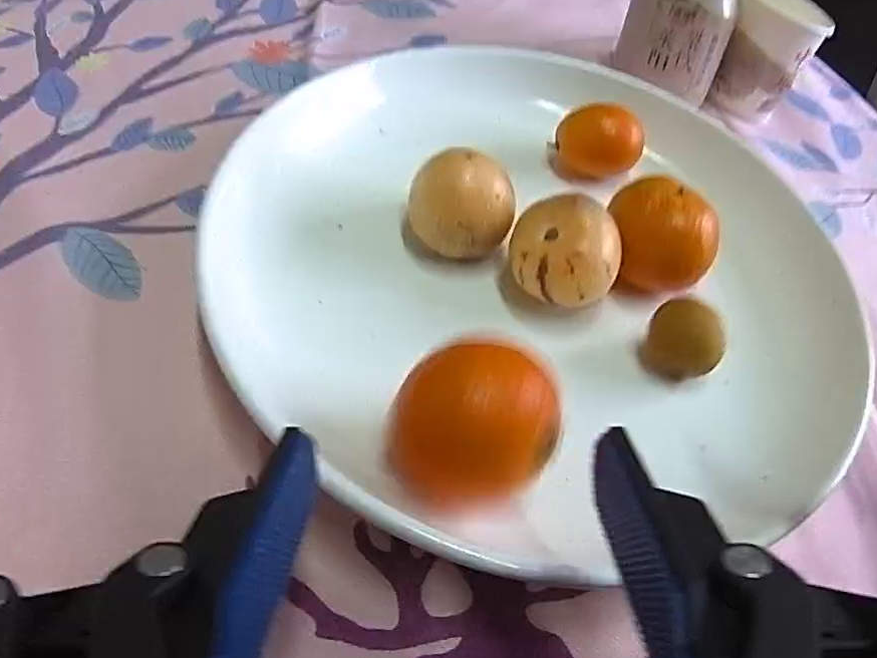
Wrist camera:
Would shoving the paper cup leftward bring it closer to the middle of the picture?
1: yes 2: no
1
If this photo were printed on thin paper and viewed from the front, which side would the white plate at x=281, y=271 be on, left or right?
1: left 2: right
1
If the box drawn around the blurred orange at x=474, y=420 is expanded until it covers the paper cup too, which vertical edge of the box stays where it was, the left or right one?
1: left 2: right
1
For the small brown-green fruit at x=682, y=336 and the paper cup to be equally far from the camera by moving only the small brown-green fruit at x=682, y=336, should the small brown-green fruit at x=682, y=336 go toward the camera or away from the camera?
1: away from the camera 2: toward the camera
1
Which border of the image, left or right, is nearer to the white plate at x=281, y=271?
1: right 2: left
2
Suppose I mirror this picture across its vertical axis. Would the small brown-green fruit at x=682, y=336 then appear on the left or right?
1: right 2: left
2
